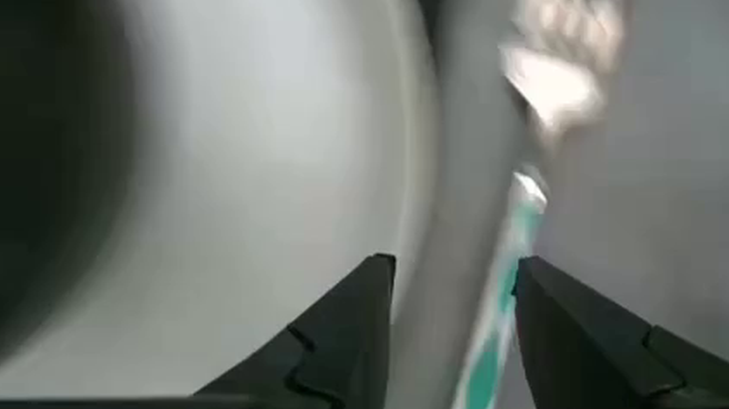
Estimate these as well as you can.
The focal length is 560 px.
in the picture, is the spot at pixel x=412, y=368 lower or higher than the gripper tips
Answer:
lower
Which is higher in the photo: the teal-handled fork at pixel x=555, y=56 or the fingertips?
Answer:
the teal-handled fork at pixel x=555, y=56
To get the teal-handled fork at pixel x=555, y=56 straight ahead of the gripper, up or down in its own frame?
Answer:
up
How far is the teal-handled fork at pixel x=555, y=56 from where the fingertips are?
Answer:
8.8 cm
